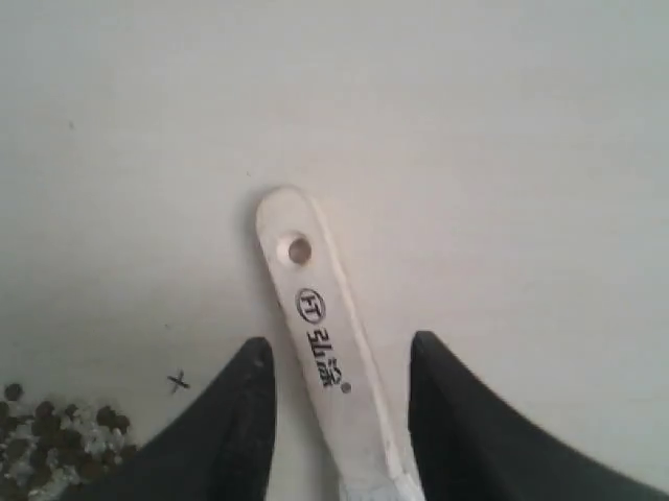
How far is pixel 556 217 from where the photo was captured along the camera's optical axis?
164 millimetres

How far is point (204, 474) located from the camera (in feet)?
0.221

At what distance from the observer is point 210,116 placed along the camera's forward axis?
0.214 meters

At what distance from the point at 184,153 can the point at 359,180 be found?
0.260 feet

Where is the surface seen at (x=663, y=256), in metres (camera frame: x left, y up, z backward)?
(-0.097, -0.008, -0.153)

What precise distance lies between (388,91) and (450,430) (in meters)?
0.131

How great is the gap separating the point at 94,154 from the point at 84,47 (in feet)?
0.171

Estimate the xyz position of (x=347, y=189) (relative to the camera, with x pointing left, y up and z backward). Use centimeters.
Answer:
(-0.5, 1.5, -19.0)

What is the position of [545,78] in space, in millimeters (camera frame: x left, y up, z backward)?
(-68, 49, -167)

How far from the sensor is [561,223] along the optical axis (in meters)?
0.163

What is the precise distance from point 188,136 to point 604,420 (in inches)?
7.19

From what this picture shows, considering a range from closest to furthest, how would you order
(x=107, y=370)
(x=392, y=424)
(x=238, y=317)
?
(x=392, y=424) → (x=238, y=317) → (x=107, y=370)

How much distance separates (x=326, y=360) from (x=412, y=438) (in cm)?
7.3

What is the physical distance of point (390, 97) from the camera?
0.186m

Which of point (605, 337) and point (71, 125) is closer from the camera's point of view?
point (605, 337)

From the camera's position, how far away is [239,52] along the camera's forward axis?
0.211 metres

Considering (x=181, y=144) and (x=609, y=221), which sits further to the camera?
(x=181, y=144)

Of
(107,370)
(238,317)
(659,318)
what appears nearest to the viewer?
(659,318)

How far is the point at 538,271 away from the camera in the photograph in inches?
6.48

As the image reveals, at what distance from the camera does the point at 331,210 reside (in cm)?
19.2

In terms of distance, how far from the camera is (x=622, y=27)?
0.159 m

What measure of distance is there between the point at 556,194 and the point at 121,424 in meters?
0.192

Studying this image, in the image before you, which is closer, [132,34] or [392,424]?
[392,424]
